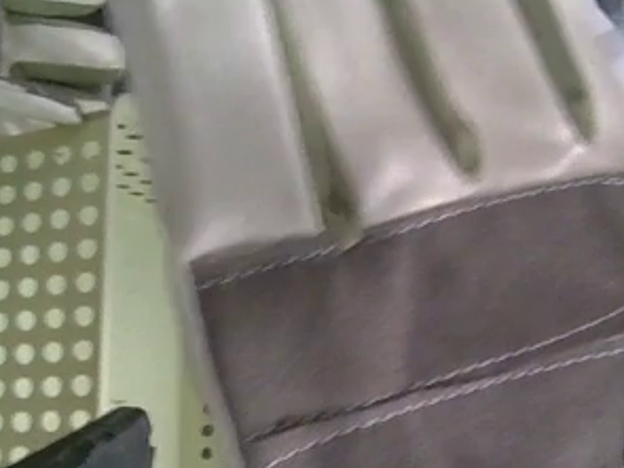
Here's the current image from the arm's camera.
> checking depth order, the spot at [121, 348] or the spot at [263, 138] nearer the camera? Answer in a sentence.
Looking at the spot at [121, 348] and the spot at [263, 138], what sits nearer the lens is the spot at [263, 138].
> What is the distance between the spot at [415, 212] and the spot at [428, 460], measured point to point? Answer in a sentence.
The actual distance between the spot at [415, 212] and the spot at [428, 460] is close to 2.0 inches.
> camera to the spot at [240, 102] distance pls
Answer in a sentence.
From the lens, the spot at [240, 102] is about 6.7 inches away.
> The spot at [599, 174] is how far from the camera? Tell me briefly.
The spot at [599, 174] is at a depth of 7.5 inches.
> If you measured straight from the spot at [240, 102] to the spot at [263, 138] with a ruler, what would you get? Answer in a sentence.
The distance from the spot at [240, 102] to the spot at [263, 138] is 0.3 inches.
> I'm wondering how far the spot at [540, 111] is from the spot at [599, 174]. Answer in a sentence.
Measured in 3D, the distance from the spot at [599, 174] to the spot at [540, 111] is 0.8 inches.
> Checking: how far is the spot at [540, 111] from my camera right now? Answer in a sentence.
From the lens, the spot at [540, 111] is about 7.6 inches away.
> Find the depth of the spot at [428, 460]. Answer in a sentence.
The spot at [428, 460] lies at roughly 6.6 inches from the camera.
